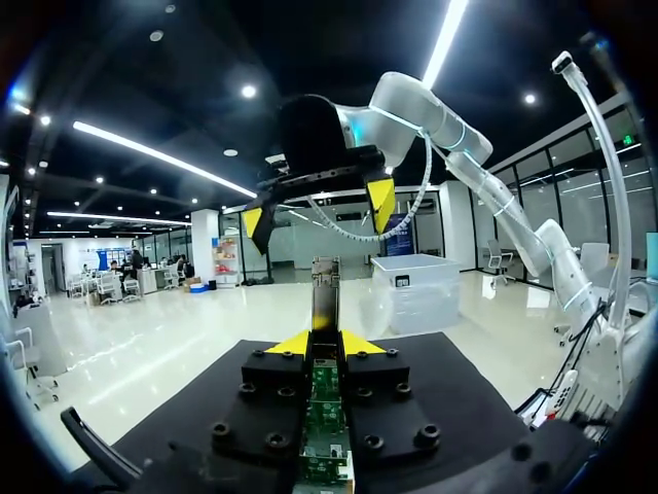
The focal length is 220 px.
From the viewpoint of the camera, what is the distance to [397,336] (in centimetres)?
217.0

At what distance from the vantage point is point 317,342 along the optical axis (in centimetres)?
11.1

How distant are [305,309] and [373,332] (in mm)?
1506

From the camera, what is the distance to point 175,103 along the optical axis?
154.1 cm

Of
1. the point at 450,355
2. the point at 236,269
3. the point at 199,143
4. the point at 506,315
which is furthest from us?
the point at 236,269

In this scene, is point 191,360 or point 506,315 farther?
point 506,315

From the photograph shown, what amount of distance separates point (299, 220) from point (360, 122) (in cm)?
565.0

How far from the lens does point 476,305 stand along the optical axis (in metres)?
2.75

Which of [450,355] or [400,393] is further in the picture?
[450,355]

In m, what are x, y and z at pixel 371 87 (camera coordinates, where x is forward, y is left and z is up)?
(1.939, -0.464, 1.859)

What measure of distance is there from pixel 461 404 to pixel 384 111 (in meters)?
0.55

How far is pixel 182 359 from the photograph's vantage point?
1.73 metres

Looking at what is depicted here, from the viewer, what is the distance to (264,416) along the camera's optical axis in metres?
0.05

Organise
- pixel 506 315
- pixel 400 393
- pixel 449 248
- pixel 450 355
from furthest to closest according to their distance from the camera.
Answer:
1. pixel 449 248
2. pixel 506 315
3. pixel 450 355
4. pixel 400 393

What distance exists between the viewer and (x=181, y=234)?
19.444 feet

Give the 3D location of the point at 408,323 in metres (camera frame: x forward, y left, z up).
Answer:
(2.203, -0.862, -0.814)

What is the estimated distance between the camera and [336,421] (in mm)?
183

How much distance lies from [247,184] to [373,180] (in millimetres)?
5078

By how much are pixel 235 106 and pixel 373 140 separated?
2.55 meters

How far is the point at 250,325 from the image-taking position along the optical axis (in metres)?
2.85

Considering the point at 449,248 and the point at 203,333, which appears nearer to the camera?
the point at 203,333

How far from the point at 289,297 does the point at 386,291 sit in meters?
2.40

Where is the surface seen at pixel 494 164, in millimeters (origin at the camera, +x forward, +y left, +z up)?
(3627, -3734, 1976)
